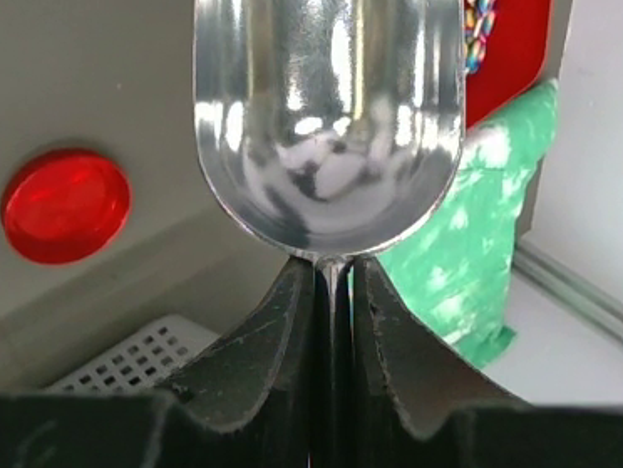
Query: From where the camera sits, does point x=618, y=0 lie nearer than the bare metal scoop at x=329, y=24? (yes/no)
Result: No
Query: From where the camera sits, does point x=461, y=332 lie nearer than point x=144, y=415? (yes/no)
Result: No
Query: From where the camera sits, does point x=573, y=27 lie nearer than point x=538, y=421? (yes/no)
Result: No
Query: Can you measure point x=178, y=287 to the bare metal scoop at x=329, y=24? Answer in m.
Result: 0.354m
